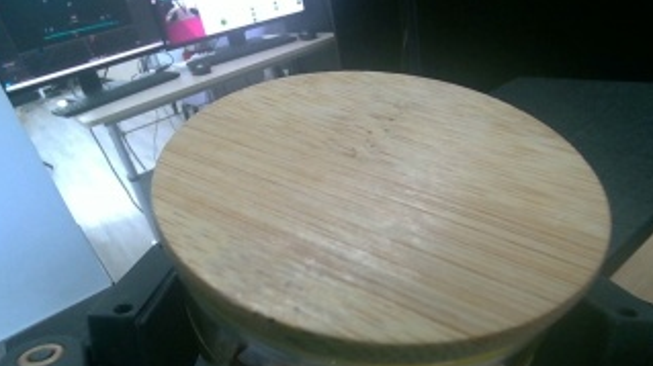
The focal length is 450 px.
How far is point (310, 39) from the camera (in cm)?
170.9
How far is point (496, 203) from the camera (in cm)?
6.7
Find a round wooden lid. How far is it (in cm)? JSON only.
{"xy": [383, 217], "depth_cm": 6.5}
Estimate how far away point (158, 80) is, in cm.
157.0
